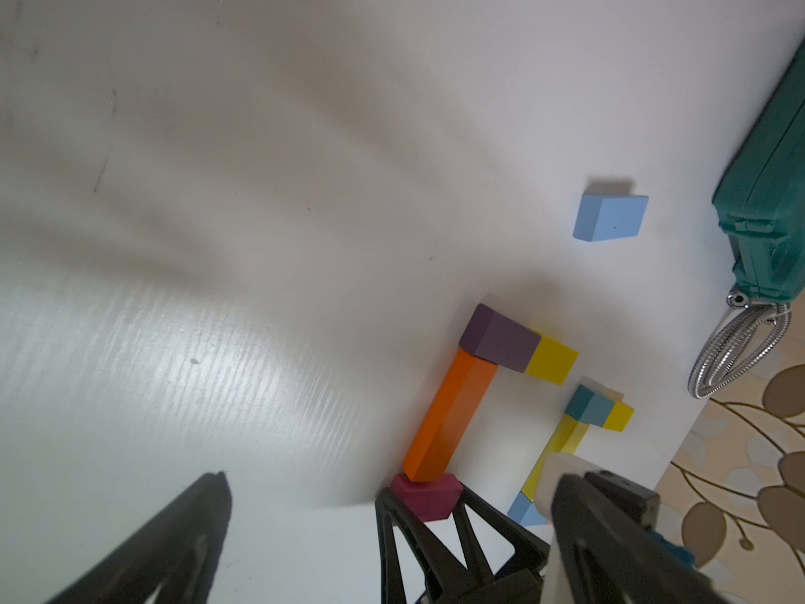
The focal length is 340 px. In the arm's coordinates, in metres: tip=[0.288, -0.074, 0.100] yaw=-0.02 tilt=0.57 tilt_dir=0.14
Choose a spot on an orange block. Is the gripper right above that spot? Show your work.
Orange block: at (471, 372)
Where the gripper would land: (296, 351)
Offset right in the image ≈ 0.104 m
Offset up in the image ≈ -0.038 m
Image right, in the arm's axes = (cos(yaw), sin(yaw)) = (cos(-0.02), sin(-0.02)) = (1.000, -0.020)
Image up, in the arm's axes = (-sin(yaw), cos(yaw)) = (0.020, 1.000)
Move = offset right · image right + offset up · image up = 0.104 · (1.000, -0.020) + (-0.038) · (0.020, 1.000) = (0.103, -0.040) m
New position = tip + move = (0.288, -0.074) + (0.103, -0.040) = (0.391, -0.114) m
Distance to move = √(0.103² + (-0.040)²) = 0.110 m
Lined up (within 0.02 m)? 0.110 ≥ 0.02, so no
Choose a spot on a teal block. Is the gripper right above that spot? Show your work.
Teal block: at (589, 407)
Where the gripper would land: (296, 351)
Offset right in the image ≈ 0.262 m
Offset up in the image ≈ -0.127 m
Image right, in the arm's axes = (cos(yaw), sin(yaw)) = (cos(-0.02), sin(-0.02)) = (1.000, -0.020)
Image up, in the arm's axes = (-sin(yaw), cos(yaw)) = (0.020, 1.000)
Move = offset right · image right + offset up · image up = 0.262 · (1.000, -0.020) + (-0.127) · (0.020, 1.000) = (0.259, -0.132) m
New position = tip + move = (0.288, -0.074) + (0.259, -0.132) = (0.547, -0.206) m
Distance to move = √(0.259² + (-0.132)²) = 0.291 m
Lined up (within 0.02 m)? 0.291 ≥ 0.02, so no
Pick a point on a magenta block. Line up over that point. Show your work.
Magenta block: at (431, 500)
Where the gripper would land: (296, 351)
Offset right in the image ≈ 0.076 m
Offset up in the image ≈ -0.127 m
Image right, in the arm's axes = (cos(yaw), sin(yaw)) = (cos(-0.02), sin(-0.02)) = (1.000, -0.020)
Image up, in the arm's axes = (-sin(yaw), cos(yaw)) = (0.020, 1.000)
Move = offset right · image right + offset up · image up = 0.076 · (1.000, -0.020) + (-0.127) · (0.020, 1.000) = (0.073, -0.129) m
New position = tip + move = (0.288, -0.074) + (0.073, -0.129) = (0.361, -0.203) m
Distance to move = √(0.073² + (-0.129)²) = 0.148 m
Already lined up (within 0.02 m)? 0.148 ≥ 0.02, so no
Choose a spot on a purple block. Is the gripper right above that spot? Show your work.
Purple block: at (498, 341)
Where the gripper would land: (296, 351)
Offset right in the image ≈ 0.123 m
Offset up in the image ≈ -0.022 m, after correcting for the viewing angle (in raw pixels, the point is above the landing spot)
Image right, in the arm's axes = (cos(yaw), sin(yaw)) = (cos(-0.02), sin(-0.02)) = (1.000, -0.020)
Image up, in the arm's axes = (-sin(yaw), cos(yaw)) = (0.020, 1.000)
Move = offset right · image right + offset up · image up = 0.123 · (1.000, -0.020) + (-0.022) · (0.020, 1.000) = (0.123, -0.024) m
New position = tip + move = (0.288, -0.074) + (0.123, -0.024) = (0.411, -0.098) m
Distance to move = √(0.123² + (-0.024)²) = 0.125 m
Lined up (within 0.02 m)? 0.125 ≥ 0.02, so no
